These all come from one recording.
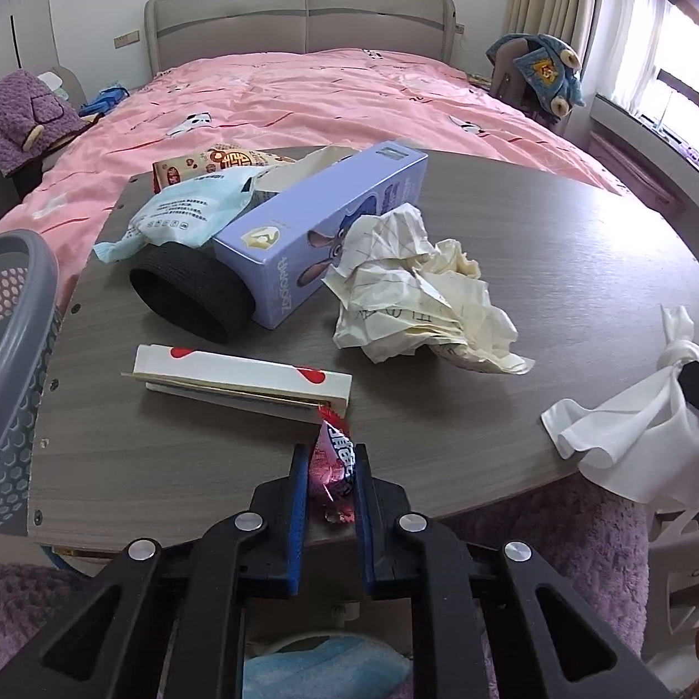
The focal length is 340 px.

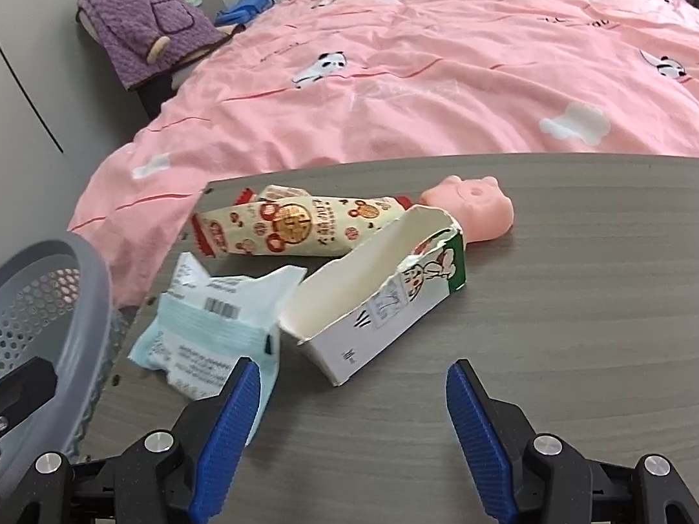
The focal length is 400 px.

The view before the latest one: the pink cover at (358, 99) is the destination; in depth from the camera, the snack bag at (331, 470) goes farther
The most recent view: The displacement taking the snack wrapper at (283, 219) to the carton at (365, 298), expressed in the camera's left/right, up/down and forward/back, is 4.1 cm to the right, 3.6 cm down and 5.2 cm back.
